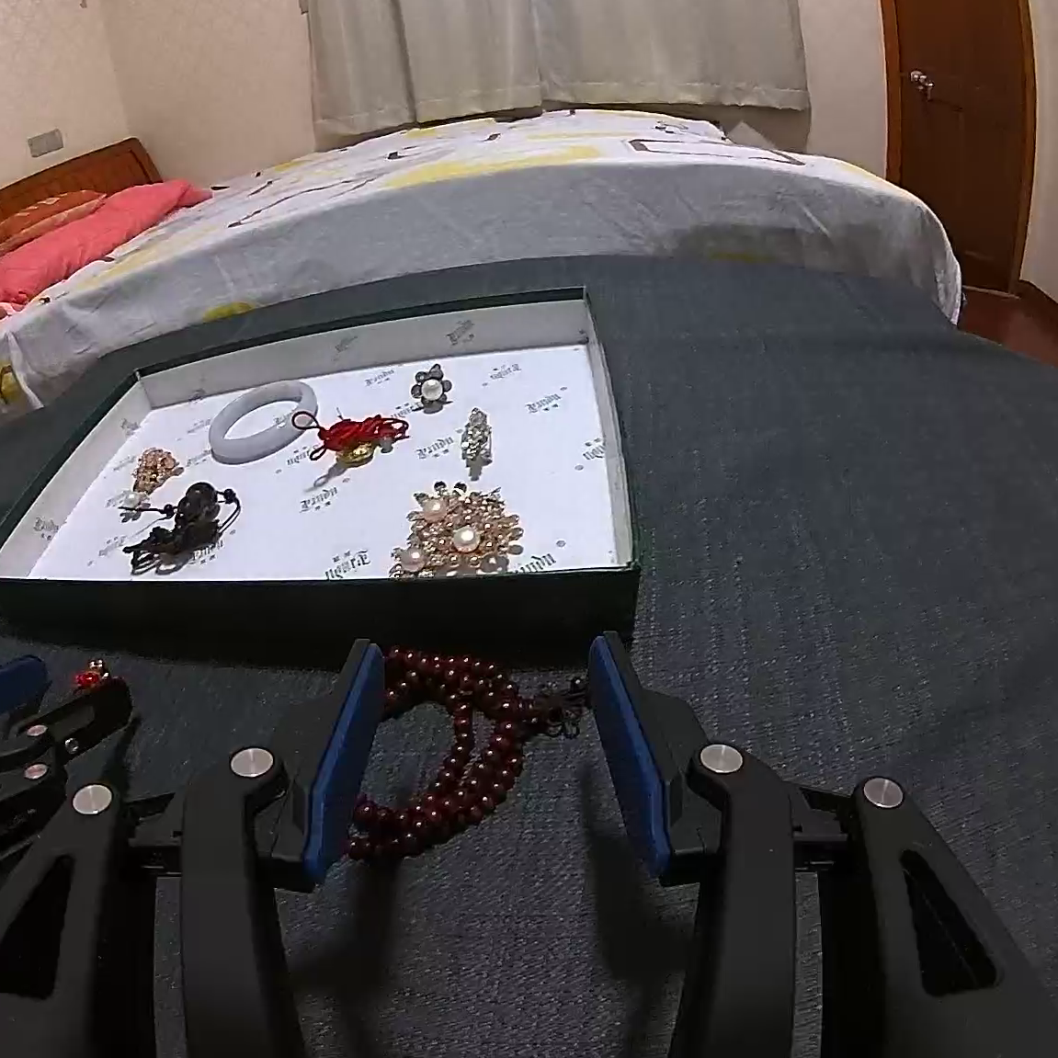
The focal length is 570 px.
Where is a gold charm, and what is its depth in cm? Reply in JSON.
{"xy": [460, 529], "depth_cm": 20.2}
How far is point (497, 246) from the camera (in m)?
0.518
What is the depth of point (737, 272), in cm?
42.6
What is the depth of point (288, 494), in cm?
25.8
